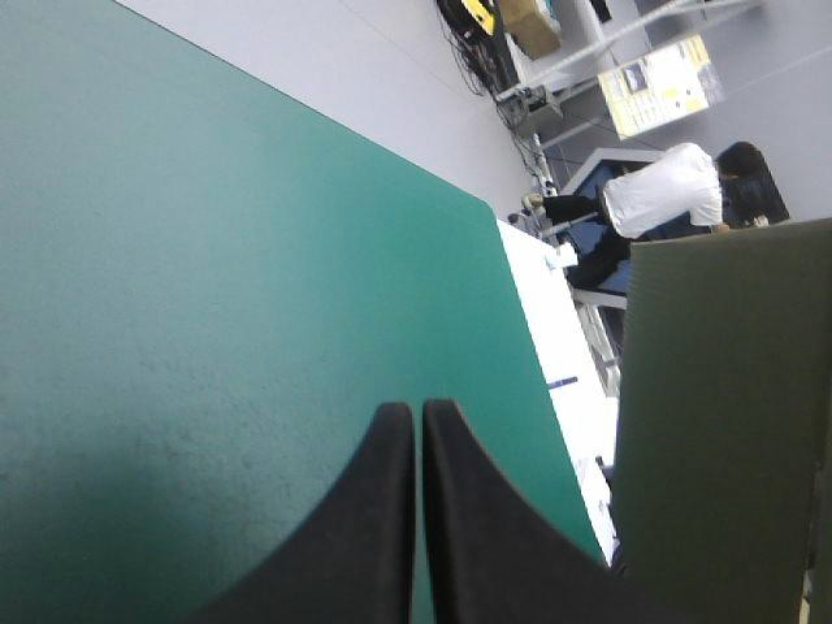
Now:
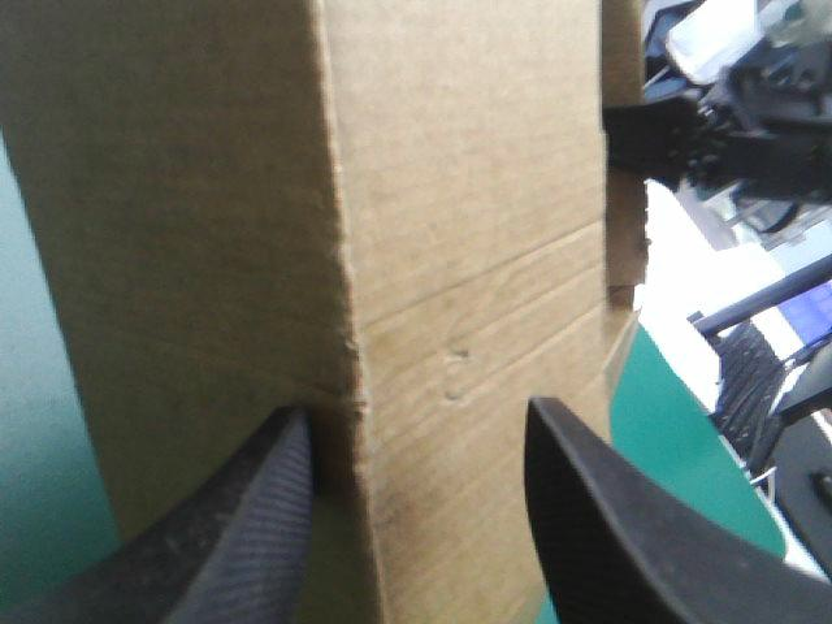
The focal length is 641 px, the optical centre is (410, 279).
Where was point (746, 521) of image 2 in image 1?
out of view
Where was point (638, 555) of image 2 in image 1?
on the gripper
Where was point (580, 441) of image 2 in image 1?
on the gripper
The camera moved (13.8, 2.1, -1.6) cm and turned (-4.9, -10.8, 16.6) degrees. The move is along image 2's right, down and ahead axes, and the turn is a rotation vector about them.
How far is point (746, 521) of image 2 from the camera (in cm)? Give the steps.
Same point in image 1: out of view, so can't triangulate
Depth by eye: about 70.9 cm
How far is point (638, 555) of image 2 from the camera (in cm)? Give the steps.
Same point in image 1: it moves with the camera, so can't triangulate
Depth by eye: about 7.0 cm
